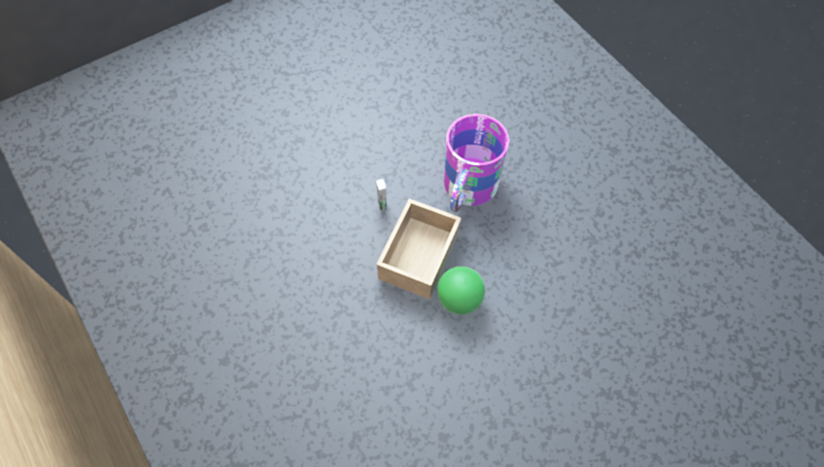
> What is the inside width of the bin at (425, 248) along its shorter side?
6 cm
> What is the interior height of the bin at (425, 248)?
4 cm
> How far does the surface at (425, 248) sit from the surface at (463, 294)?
10 cm
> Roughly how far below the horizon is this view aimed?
62°
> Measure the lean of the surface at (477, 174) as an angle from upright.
0°
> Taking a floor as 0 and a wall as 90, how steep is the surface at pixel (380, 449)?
0°
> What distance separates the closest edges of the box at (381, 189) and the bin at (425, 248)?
3 cm
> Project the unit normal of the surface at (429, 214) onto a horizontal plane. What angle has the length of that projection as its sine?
89°
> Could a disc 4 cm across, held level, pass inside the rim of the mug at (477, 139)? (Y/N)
Y
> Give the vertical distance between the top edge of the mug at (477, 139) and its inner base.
9 cm
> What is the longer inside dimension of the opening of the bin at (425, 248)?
9 cm
